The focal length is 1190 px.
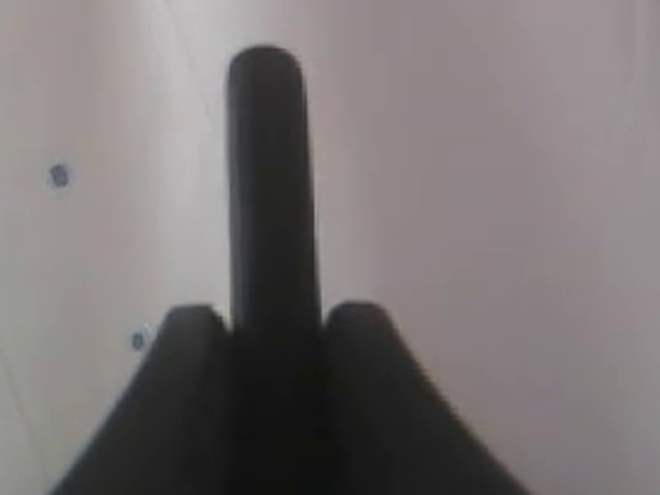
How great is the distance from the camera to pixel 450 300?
18.11 inches

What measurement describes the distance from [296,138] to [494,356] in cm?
34.7

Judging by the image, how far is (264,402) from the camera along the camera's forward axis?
0.110 m

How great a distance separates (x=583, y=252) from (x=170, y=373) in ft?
1.137

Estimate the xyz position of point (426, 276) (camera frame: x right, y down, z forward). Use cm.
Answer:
(3.6, 1.1, 46.1)

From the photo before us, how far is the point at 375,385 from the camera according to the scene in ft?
0.328

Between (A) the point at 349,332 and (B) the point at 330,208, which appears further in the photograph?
(B) the point at 330,208

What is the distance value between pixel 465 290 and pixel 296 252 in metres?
0.345

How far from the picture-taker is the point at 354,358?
0.105 meters

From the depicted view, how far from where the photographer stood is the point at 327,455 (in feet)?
0.357

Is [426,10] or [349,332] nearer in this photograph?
[349,332]

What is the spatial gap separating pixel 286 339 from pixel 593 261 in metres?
0.336

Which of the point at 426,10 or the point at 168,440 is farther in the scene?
the point at 426,10

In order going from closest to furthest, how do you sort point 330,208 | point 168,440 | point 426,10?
point 168,440, point 426,10, point 330,208

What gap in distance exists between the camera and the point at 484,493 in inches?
3.37

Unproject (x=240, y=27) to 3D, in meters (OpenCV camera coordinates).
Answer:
(-0.035, -0.087, 0.464)

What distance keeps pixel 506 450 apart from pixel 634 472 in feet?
0.151

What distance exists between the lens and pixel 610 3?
0.405 m

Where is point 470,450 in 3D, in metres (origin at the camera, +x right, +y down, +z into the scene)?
(0.010, 0.014, 0.090)

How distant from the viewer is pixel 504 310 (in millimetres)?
453

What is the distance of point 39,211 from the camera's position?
530 millimetres

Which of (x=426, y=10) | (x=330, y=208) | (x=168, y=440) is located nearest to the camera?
(x=168, y=440)

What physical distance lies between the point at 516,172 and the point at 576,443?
0.102m
